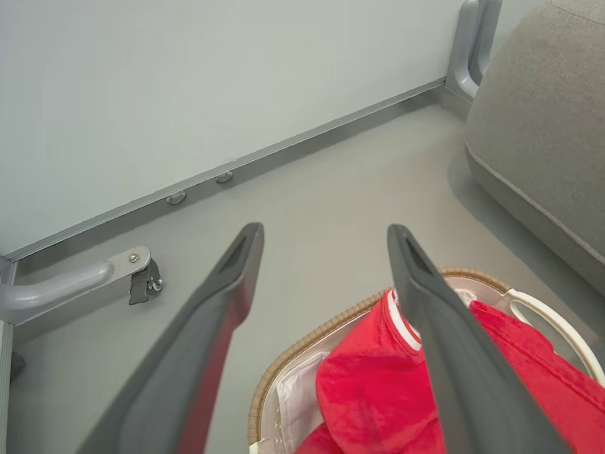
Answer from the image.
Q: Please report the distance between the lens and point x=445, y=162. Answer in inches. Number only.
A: 24.8
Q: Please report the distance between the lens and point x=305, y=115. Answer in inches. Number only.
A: 23.4
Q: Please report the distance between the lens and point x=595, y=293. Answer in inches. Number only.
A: 17.0
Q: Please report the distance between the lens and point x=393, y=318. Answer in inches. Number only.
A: 11.0
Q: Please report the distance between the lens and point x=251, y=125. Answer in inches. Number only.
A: 21.9
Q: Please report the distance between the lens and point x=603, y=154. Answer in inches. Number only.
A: 11.8
